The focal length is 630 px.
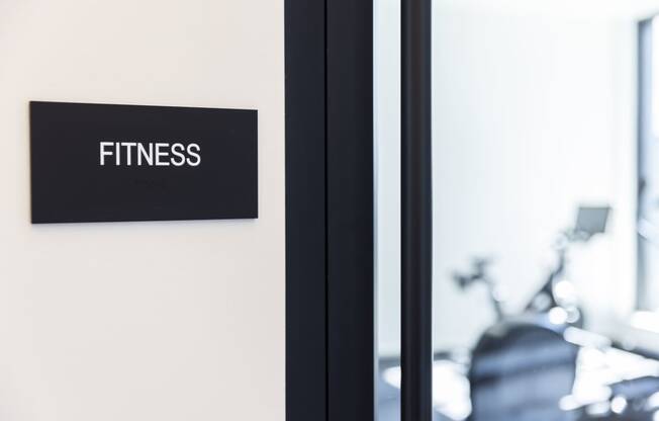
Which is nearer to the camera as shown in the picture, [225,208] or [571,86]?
[225,208]

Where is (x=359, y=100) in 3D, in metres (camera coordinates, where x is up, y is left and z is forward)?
(0.12, -0.03, 0.66)

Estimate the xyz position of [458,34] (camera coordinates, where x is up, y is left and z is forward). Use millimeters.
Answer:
(208, -153, 748)

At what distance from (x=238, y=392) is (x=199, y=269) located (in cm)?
12

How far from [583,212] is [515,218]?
0.10 meters

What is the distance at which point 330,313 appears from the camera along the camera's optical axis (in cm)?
65

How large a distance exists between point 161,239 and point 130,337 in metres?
0.09

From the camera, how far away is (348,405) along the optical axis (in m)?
0.66

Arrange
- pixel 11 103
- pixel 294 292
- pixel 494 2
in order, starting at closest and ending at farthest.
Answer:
pixel 11 103 < pixel 294 292 < pixel 494 2

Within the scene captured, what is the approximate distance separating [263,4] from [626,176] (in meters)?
0.52

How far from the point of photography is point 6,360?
525 mm

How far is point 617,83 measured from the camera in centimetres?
83

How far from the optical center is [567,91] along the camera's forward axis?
81 cm

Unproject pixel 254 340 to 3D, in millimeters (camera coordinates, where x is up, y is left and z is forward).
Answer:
(-125, 72, 606)

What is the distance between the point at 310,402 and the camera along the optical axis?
642 mm

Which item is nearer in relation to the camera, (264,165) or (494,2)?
(264,165)

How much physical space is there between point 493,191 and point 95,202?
1.52 ft

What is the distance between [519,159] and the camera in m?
0.79

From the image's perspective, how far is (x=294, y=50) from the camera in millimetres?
628

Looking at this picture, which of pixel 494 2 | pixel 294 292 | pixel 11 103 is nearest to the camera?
pixel 11 103

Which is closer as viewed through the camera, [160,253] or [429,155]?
[160,253]

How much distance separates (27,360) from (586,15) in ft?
2.50

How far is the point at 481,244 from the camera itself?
0.77 meters
